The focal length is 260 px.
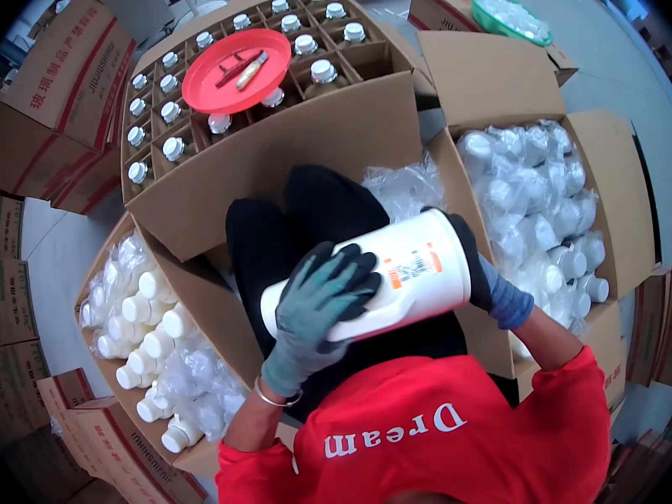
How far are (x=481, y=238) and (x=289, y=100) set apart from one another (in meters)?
0.514

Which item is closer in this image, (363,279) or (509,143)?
(363,279)

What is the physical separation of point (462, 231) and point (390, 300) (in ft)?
0.356

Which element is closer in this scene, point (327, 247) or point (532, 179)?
point (327, 247)

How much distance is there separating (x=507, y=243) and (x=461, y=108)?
38.8 cm

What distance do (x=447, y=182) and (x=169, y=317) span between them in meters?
0.801

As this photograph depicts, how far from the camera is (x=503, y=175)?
1.780ft

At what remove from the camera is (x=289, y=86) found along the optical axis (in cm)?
42.9

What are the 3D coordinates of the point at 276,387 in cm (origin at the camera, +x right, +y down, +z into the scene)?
(-6.8, 15.3, 25.7)

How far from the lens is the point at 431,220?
10.84 inches

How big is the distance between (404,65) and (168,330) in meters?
0.852

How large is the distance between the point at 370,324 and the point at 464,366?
234 mm

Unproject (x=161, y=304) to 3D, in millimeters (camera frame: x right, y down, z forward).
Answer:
(-516, 157, 626)

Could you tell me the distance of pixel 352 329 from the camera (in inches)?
9.26

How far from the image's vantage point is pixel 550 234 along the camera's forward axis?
0.507 metres

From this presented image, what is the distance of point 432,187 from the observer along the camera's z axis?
573 millimetres

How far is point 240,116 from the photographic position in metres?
0.450

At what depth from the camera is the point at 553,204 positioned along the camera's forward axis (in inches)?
20.35

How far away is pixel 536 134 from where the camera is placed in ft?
1.729

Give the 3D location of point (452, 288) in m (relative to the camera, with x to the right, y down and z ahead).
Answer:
(0.125, 0.040, 0.255)
